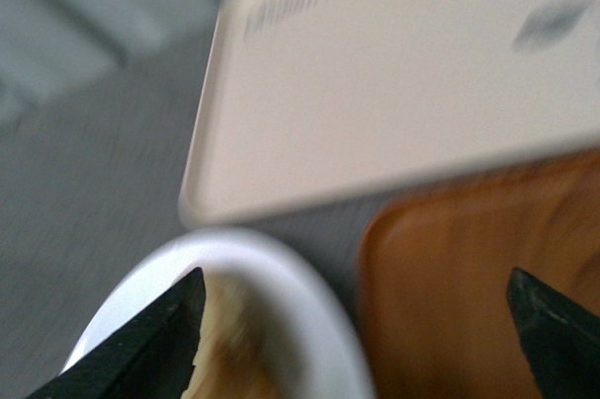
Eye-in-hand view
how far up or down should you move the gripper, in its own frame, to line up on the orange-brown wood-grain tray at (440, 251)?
Down by 0.052 m
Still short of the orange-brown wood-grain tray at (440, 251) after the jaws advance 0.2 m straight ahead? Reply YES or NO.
NO
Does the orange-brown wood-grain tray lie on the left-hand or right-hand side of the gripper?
Right!
